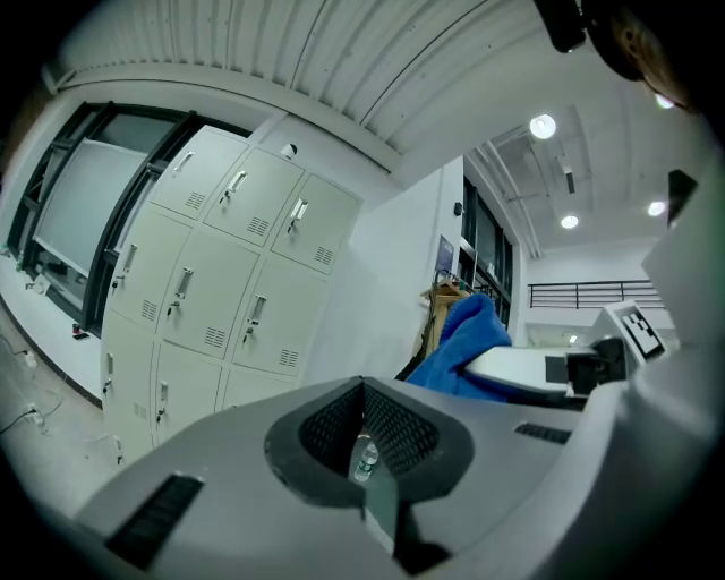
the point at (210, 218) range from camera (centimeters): 49.0
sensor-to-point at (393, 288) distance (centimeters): 144.8
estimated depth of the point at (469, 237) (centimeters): 290.3
